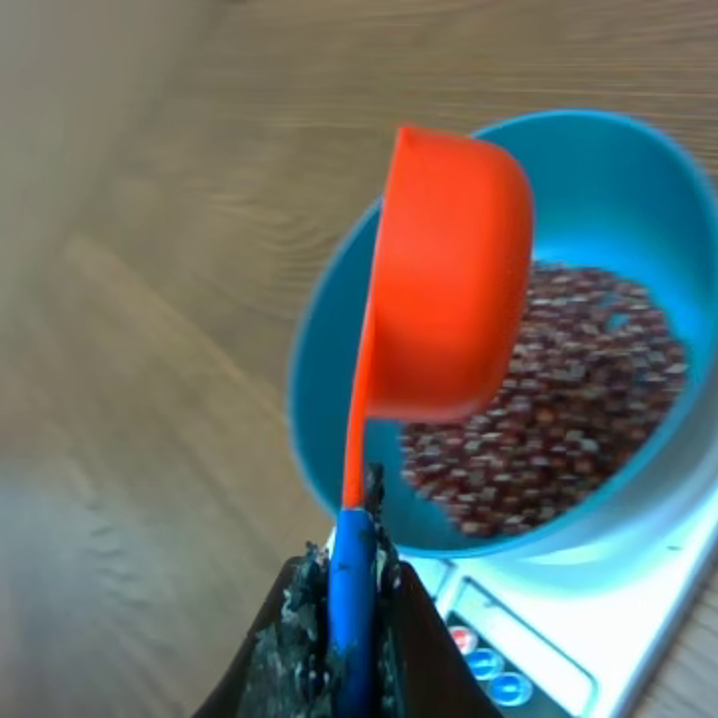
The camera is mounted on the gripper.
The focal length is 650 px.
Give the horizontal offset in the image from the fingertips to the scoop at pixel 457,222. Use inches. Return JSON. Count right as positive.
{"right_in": 0.7}
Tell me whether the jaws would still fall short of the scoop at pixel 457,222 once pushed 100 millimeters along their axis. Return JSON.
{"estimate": false}
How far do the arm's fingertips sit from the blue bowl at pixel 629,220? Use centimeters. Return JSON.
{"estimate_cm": 20.6}
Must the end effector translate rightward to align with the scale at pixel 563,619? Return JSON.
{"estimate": true}
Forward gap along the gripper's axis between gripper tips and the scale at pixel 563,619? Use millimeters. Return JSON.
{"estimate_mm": 106}
